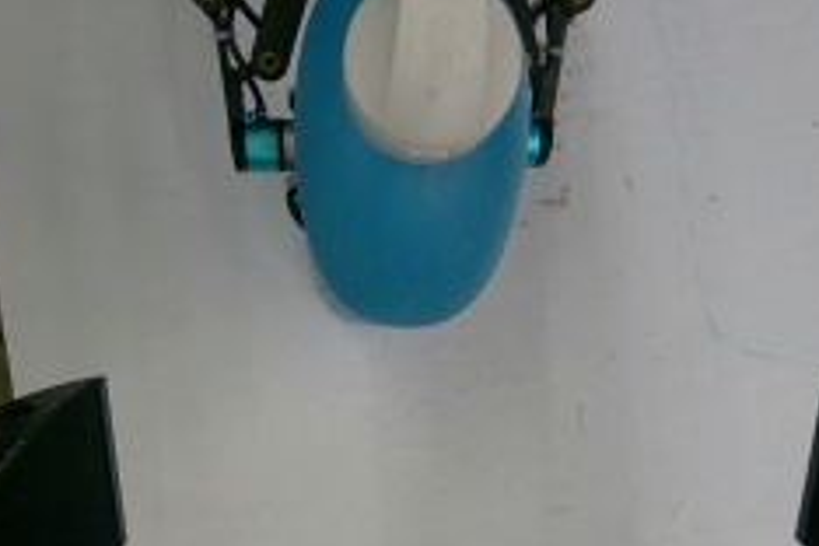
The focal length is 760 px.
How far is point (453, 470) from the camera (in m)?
0.330
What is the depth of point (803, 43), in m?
0.343
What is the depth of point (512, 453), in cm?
33.2
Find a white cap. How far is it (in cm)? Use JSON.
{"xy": [432, 54], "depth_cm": 13.1}
